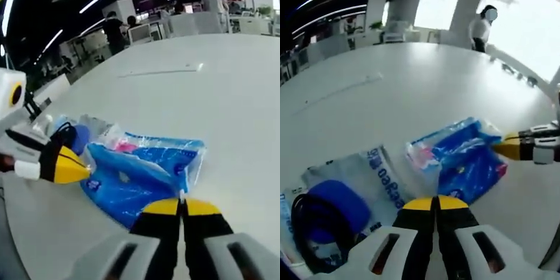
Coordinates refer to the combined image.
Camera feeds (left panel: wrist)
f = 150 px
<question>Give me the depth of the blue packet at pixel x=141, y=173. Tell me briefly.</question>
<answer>Estimated at 142 mm.</answer>
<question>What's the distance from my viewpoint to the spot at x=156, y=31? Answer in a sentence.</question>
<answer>I'd say 2930 mm.</answer>
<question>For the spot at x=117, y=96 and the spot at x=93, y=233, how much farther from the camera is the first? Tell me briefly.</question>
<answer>Something like 219 mm.</answer>
